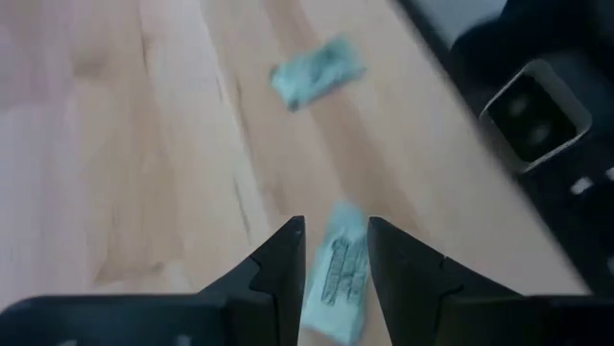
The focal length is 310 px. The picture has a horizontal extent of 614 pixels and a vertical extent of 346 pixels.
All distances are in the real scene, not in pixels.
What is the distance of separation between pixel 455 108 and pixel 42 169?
0.807ft

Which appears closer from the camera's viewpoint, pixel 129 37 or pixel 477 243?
pixel 477 243

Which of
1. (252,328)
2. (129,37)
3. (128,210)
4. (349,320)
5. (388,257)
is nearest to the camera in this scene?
(252,328)

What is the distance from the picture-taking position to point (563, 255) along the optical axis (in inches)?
6.40

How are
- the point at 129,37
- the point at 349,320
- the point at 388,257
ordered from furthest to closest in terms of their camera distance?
the point at 129,37 → the point at 349,320 → the point at 388,257

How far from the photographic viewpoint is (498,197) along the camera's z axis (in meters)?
0.174

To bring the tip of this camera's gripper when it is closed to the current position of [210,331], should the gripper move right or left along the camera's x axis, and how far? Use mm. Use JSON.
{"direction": "left", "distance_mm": 22}

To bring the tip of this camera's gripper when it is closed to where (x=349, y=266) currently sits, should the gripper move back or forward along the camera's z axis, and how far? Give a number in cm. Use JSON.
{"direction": "forward", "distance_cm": 4.2}

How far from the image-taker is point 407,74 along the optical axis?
208 mm

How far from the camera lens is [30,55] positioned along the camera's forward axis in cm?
20.2

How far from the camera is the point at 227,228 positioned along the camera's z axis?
161mm

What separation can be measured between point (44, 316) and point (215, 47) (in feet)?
0.680

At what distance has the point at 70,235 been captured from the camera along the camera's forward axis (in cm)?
15.6

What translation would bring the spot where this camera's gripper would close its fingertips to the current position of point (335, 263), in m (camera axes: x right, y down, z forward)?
(0.002, 0.024, 0.043)

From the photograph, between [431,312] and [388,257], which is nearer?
[431,312]

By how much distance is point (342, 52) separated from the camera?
8.34 inches

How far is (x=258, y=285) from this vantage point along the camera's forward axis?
0.061m

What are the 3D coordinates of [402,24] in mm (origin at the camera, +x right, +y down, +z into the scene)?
(68, -111, 227)

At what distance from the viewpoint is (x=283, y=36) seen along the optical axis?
21.8cm

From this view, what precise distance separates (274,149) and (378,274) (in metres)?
0.106

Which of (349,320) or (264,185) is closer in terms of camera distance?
(349,320)

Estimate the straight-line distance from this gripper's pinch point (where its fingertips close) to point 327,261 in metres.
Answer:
0.050

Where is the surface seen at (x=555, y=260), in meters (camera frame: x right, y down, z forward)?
(0.129, 0.044, 0.161)

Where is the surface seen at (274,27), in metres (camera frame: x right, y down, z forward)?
(-0.025, -0.106, 0.221)

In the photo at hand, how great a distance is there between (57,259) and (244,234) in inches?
3.61

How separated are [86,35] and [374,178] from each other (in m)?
0.217

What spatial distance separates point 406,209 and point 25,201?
0.203 meters
